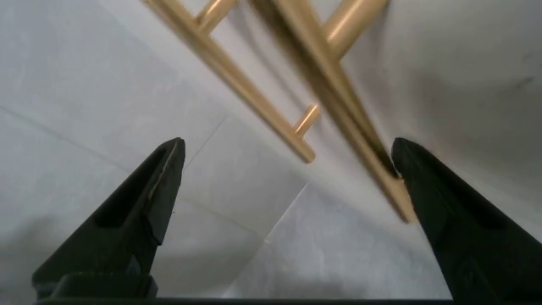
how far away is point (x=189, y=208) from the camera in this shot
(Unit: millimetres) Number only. 677
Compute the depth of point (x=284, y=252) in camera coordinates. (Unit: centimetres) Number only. 81
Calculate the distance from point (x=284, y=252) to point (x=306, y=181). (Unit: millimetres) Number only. 220
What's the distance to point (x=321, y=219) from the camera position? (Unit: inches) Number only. 31
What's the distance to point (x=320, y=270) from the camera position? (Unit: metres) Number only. 0.72
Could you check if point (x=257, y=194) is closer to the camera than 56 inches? Yep.
